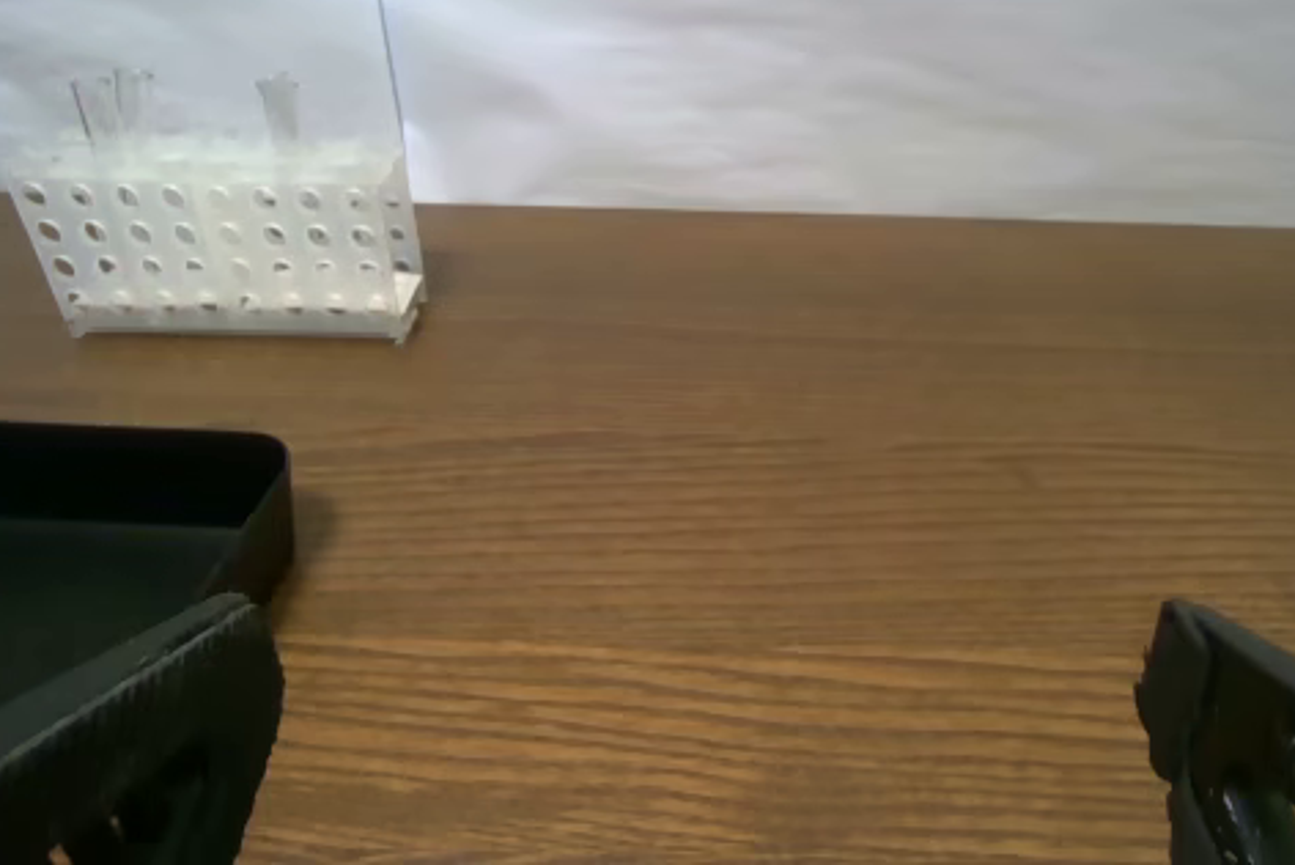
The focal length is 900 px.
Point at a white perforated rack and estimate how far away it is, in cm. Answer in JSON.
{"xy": [201, 234], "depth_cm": 43.6}
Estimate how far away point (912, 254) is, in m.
0.570
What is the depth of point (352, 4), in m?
0.555
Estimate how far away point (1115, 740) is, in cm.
28.0
